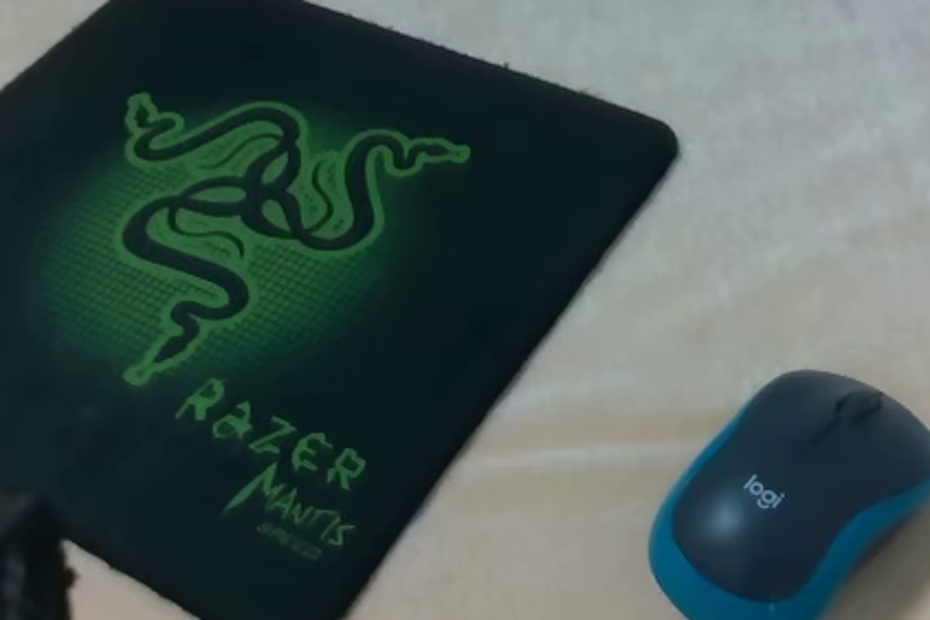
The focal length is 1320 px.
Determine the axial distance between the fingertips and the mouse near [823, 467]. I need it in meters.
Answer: 0.224 m more.
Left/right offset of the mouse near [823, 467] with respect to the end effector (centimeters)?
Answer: Best guess: 8.1 cm to the right.
